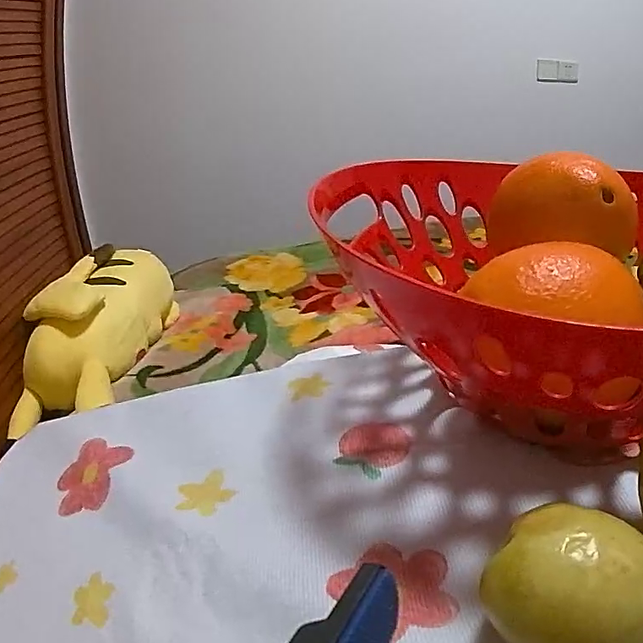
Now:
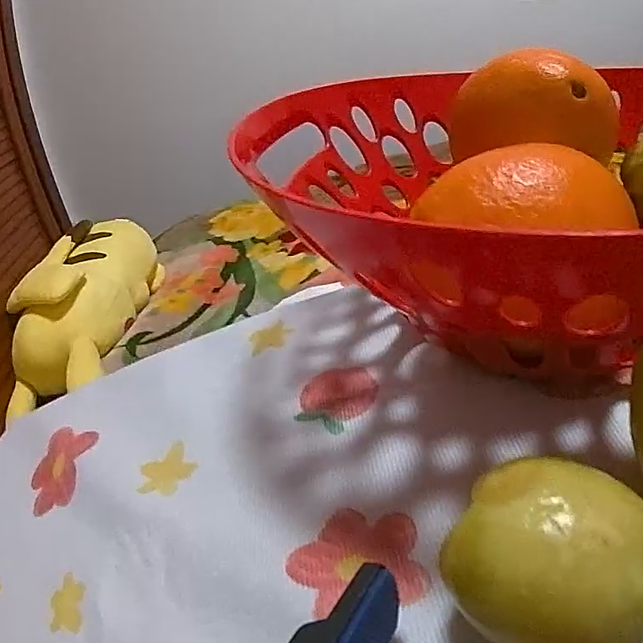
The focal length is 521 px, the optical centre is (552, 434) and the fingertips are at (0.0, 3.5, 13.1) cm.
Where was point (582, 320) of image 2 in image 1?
[604, 397]
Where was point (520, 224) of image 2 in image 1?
[556, 313]
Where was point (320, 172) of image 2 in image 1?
[373, 240]
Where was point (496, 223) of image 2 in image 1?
[536, 310]
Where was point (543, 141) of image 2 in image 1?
[576, 240]
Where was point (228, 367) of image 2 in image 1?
[268, 408]
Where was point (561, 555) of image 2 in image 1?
[588, 577]
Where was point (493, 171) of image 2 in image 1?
[537, 264]
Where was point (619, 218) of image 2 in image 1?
[637, 313]
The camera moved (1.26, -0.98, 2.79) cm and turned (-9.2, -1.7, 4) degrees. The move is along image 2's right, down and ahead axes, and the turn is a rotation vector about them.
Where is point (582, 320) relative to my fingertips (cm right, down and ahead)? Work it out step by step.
Match in image 1: (604, 397)
Lens distortion: small
With the camera's turn undone = (604, 397) rotated by (9.2, 1.7, -4) degrees = (615, 307)
Shift in x = 615 - 582 = 33 px
Pixels from centre = 615 - 552 = 63 px
Depth = (focal length * move right - pixels from centre * move ahead) / shift = (521 * 1.26 - 63 * 2.79) / 33 = (656.46 - 175.77) / 33 = 480.69 / 33 = 14.6 cm
Right of the camera = (x - centre x) * depth / focal length = (582 - 552) * 14.6 / 521 = 0.8 cm
Down from the camera = (y - centre y) * depth / focal length = (320 - 434) * 14.6 / 521 = -3.2 cm
From the fingertips = (right, down, depth) - fingertips = (0.8, -3.2, 14.6) - (0.0, 3.5, 13.1) = (0.8, -6.7, 1.5) cm
Between the fingers? no
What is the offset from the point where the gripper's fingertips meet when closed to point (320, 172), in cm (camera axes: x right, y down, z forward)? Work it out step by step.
Match in image 1: (373, 240)
Lens distortion: too large to triangulate
Depth ≈ 19.0 cm
Right of the camera ≈ -10.1 cm
Down from the camera ≈ -11.4 cm
From the fingertips = (right, down, depth) - fingertips = (-10.1, -11.4, 19.0) - (0.0, 3.5, 13.1) = (-10.1, -14.9, 5.9) cm
Between the fingers? no
